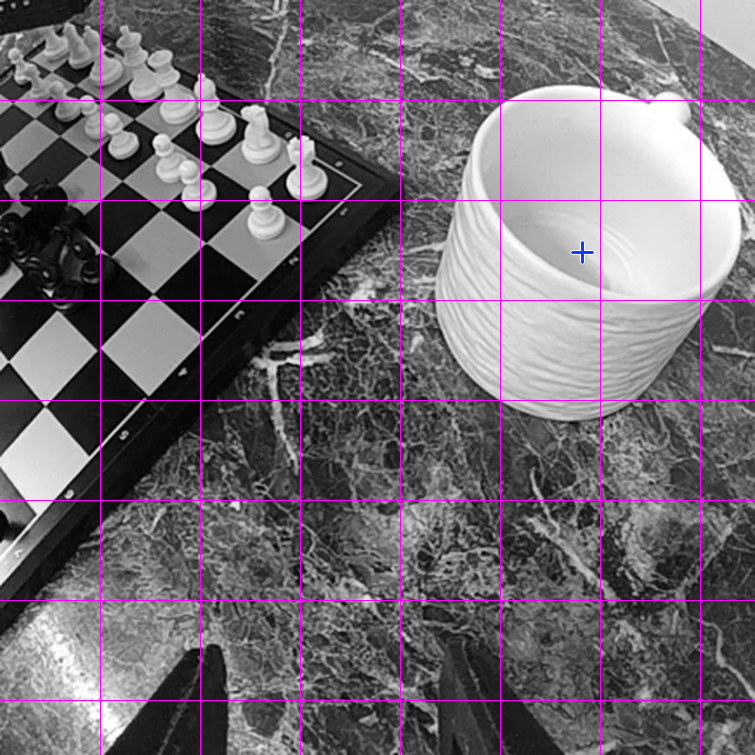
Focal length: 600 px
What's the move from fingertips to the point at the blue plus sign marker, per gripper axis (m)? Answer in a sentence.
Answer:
The end effector reaches the point at the blue plus sign marker with its fingertips after moving 0.098 m to the right, 0.036 m up and 0.157 m forward.
